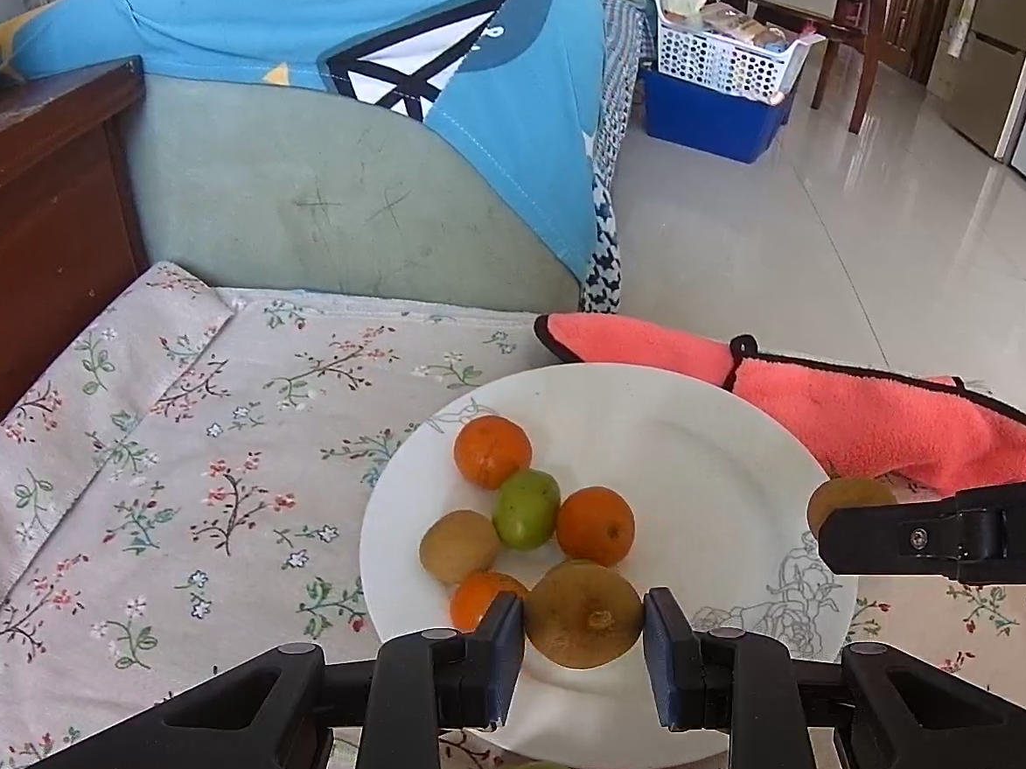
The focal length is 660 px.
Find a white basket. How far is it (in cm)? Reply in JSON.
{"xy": [716, 63], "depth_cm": 145.9}
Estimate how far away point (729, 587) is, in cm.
26.1
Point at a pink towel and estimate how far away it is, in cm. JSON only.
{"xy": [867, 422], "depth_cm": 30.7}
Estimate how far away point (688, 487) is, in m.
0.299
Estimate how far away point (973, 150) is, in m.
2.440
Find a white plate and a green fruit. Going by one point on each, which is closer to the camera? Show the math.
White plate: pixel (716, 481), depth ~ 30.1 cm
Green fruit: pixel (526, 506), depth ~ 25.5 cm
Depths: 25.5 < 30.1
Closer to the camera: green fruit
